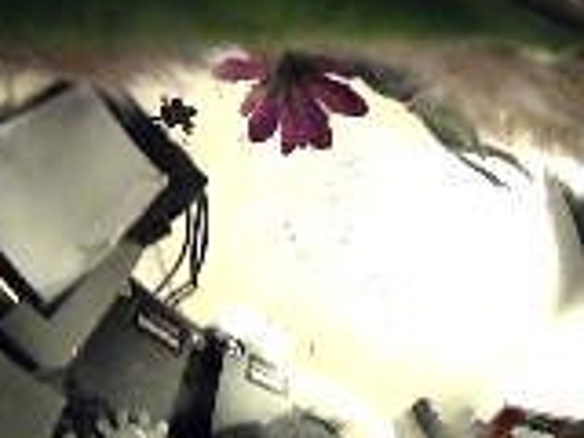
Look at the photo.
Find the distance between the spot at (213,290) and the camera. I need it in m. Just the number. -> 1.24
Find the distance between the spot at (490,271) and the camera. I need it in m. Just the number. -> 1.49
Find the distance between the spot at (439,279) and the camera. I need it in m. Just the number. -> 1.42
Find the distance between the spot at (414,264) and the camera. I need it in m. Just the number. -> 1.41
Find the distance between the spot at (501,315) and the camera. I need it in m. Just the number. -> 1.45
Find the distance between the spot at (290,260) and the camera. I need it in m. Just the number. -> 1.31
